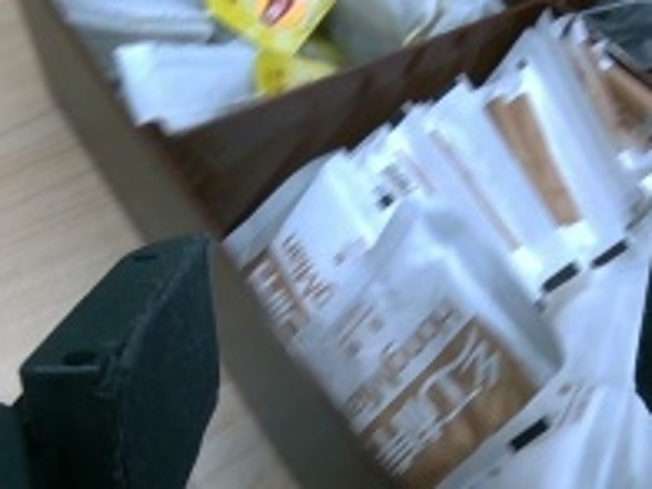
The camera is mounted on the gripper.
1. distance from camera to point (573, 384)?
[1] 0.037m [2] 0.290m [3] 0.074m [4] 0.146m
4
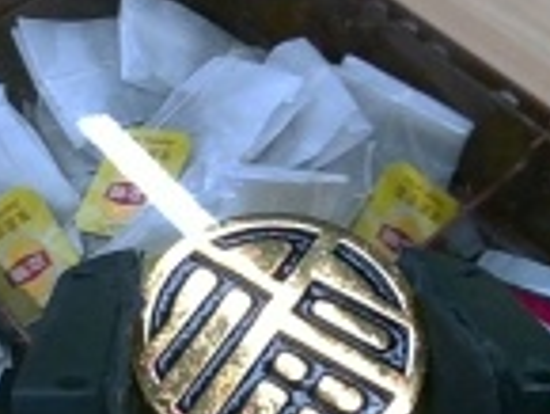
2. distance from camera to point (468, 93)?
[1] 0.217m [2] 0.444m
1
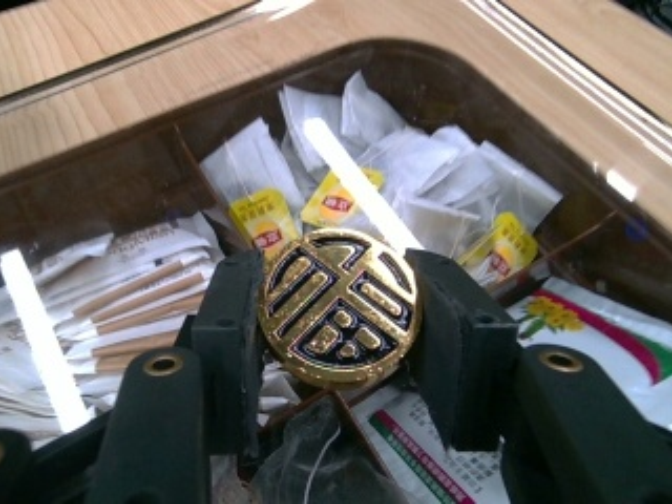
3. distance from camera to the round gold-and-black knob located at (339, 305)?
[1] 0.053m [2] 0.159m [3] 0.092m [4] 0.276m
3
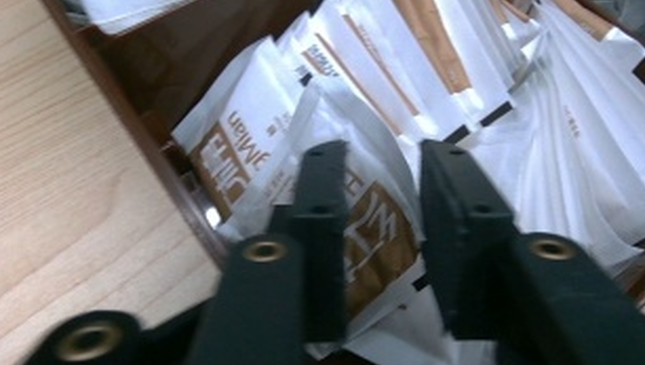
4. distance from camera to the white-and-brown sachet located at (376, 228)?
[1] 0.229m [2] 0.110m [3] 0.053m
2
